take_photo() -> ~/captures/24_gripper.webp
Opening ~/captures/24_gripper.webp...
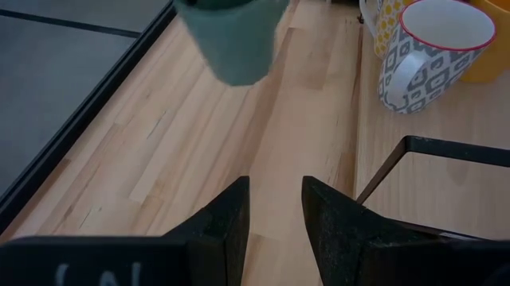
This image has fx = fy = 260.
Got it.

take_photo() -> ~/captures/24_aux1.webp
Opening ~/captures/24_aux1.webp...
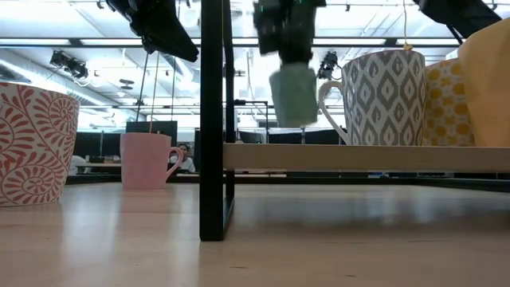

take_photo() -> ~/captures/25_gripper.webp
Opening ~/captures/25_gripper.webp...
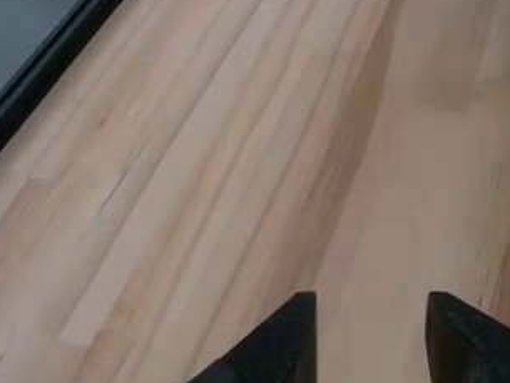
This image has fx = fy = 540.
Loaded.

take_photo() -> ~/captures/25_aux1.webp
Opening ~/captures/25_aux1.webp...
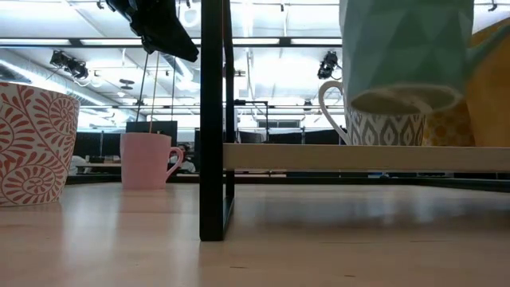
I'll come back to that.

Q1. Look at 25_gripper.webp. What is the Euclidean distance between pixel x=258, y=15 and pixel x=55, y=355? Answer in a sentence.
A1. My estimate is 330 mm.

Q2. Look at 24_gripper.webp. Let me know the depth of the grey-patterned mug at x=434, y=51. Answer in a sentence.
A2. It's 234 mm away.

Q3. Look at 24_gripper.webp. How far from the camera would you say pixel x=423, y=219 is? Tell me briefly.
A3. Maybe 255 mm.

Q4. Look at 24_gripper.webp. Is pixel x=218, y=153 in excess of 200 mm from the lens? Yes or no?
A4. Yes

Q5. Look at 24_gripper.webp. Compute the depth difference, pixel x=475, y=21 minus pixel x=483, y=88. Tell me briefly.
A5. Close to -86 mm.

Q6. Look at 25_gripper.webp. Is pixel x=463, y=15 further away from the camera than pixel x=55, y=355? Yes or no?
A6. Yes

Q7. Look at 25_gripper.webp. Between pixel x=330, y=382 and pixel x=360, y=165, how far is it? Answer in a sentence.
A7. The distance is about 158 mm.

